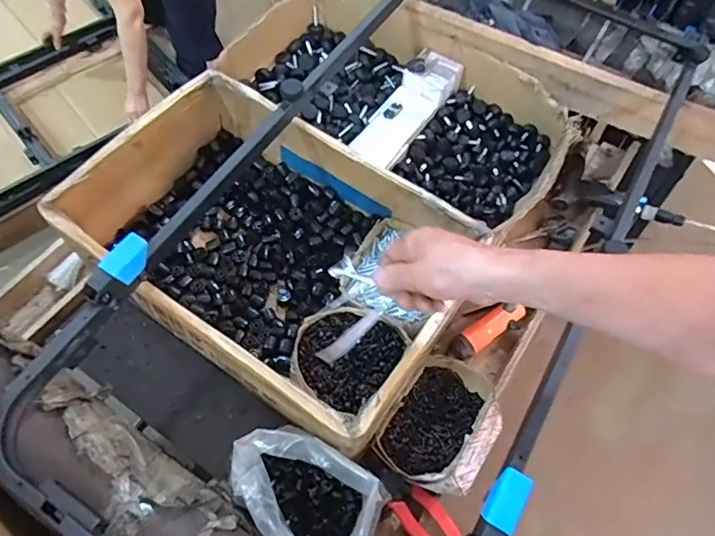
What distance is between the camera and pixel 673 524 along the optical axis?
1638mm

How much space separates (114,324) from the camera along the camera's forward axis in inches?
31.19

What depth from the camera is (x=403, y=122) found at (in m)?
0.928

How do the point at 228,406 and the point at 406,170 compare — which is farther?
the point at 406,170

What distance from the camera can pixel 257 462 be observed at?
58.3cm

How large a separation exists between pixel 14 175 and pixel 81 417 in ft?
4.264

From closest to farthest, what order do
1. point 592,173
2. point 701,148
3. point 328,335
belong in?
point 328,335
point 701,148
point 592,173

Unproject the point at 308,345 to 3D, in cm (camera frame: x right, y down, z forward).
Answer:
(-7.0, 10.9, 73.0)

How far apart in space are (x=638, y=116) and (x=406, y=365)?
66.2 cm

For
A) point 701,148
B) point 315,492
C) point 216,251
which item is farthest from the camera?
point 701,148

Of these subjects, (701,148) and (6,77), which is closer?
(701,148)

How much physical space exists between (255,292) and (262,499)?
339 mm

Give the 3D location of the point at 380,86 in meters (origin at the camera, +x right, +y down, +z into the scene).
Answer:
(0.047, -0.364, 1.040)

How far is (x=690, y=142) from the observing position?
937 millimetres

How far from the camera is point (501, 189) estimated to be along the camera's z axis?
3.034ft

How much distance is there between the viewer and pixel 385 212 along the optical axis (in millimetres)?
836

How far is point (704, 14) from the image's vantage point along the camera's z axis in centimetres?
95.7

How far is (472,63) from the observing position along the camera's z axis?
96.2 cm

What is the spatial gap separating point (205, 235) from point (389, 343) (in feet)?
1.187

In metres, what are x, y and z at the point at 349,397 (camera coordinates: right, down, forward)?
(-0.010, 0.175, 0.703)

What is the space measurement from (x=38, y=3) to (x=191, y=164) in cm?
161.6

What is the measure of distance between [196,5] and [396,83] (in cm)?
103.5

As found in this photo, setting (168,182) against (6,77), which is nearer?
(168,182)
